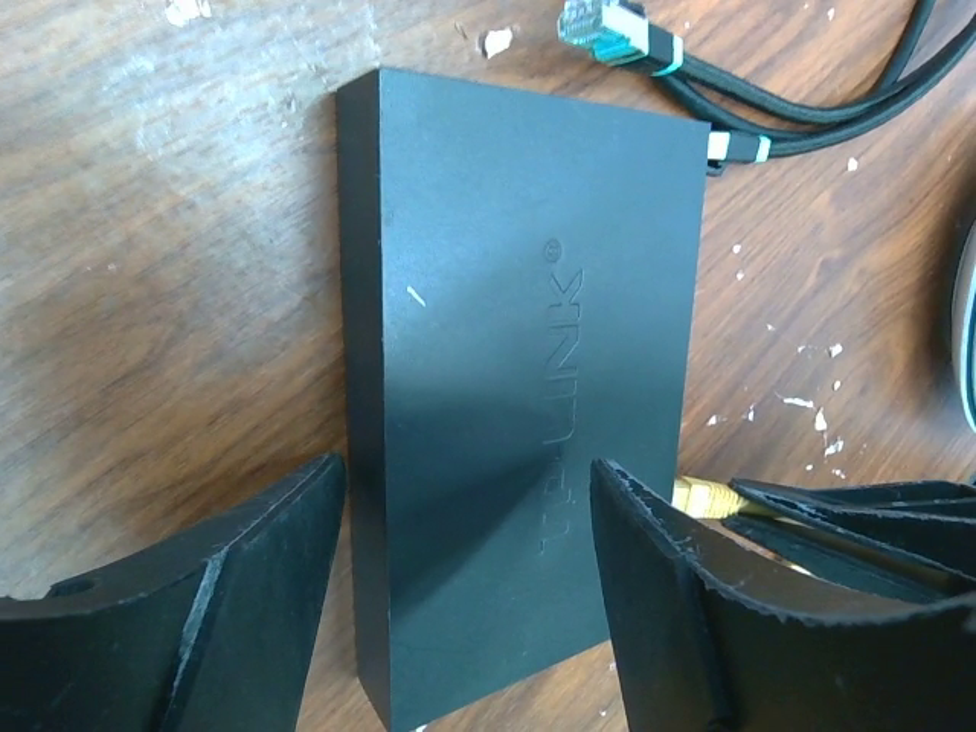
What's the distance from the claw tips to the switch at pixel column 519, row 351?
Answer:
32 millimetres.
